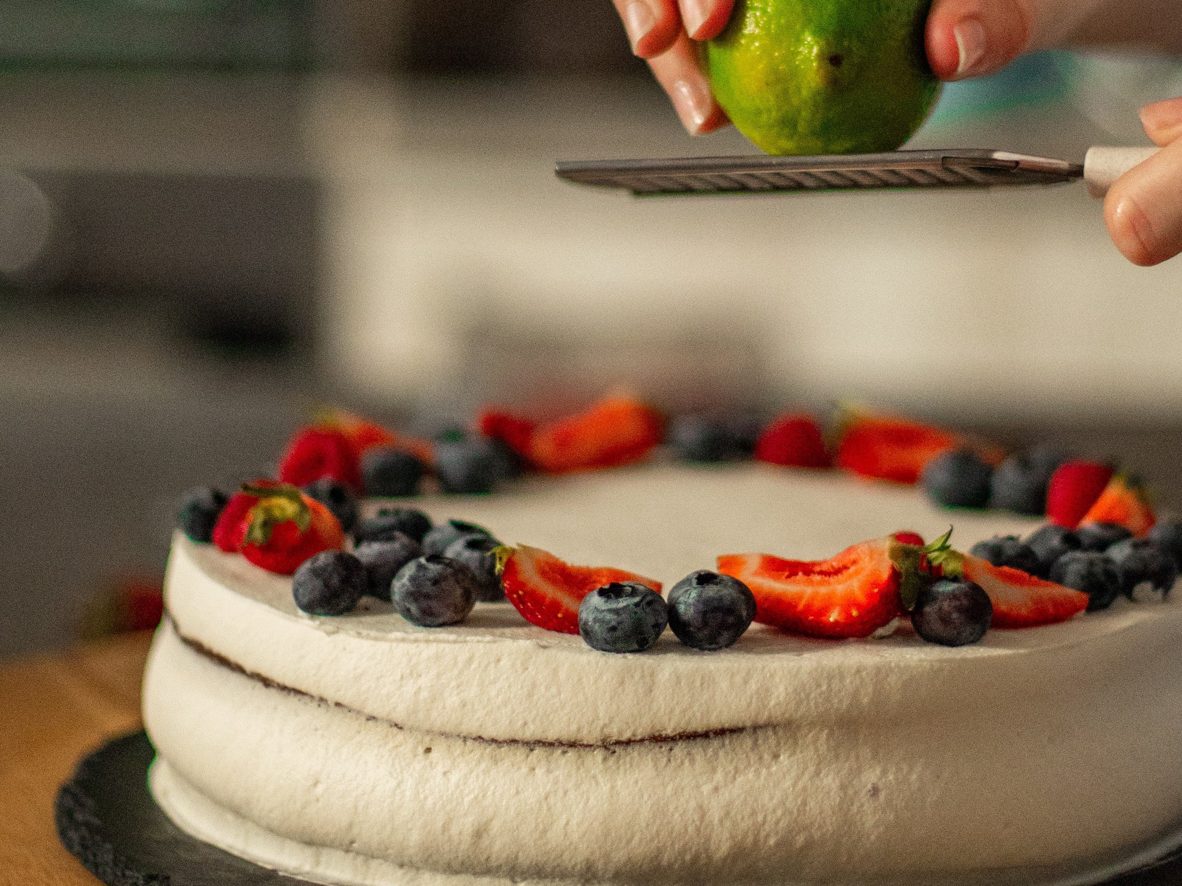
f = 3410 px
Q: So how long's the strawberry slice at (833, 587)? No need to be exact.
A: 0.04 m
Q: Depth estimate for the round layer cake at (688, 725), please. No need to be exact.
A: 0.72 m
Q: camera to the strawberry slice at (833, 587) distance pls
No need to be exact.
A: 0.74 m
